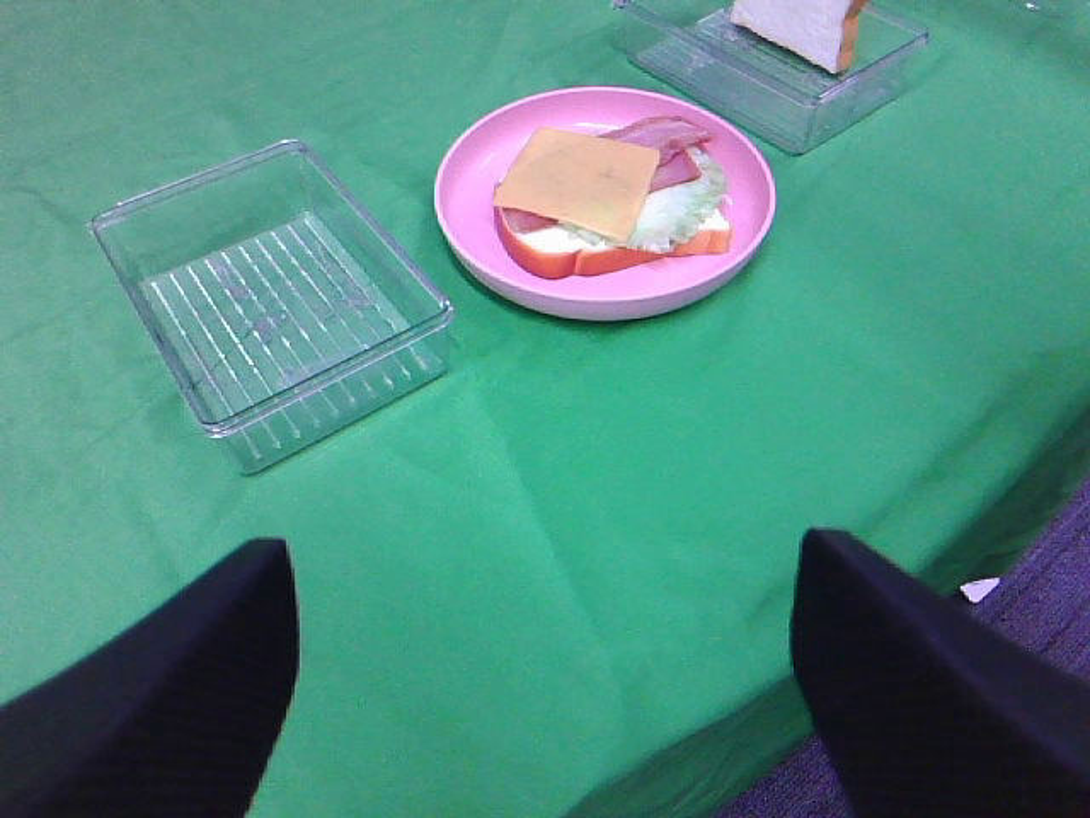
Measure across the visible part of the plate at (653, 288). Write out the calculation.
Physical size ≈ 20.7 cm
Opposite edges: (435, 203), (774, 203)
Size in pixels = 774 − 435 = 339 px
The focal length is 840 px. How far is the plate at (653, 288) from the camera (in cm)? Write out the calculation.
Distance from the camera = focal length × physical size ÷ size in pixels = 840 × 20.7 ÷ 339 = 51.3 cm
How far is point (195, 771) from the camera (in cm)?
8.8
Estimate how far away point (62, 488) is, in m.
0.42
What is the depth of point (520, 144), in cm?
57.9
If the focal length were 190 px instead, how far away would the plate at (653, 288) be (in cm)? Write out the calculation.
Distance from the camera = focal length × physical size ÷ size in pixels = 190 × 20.7 ÷ 339 = 11.6 cm
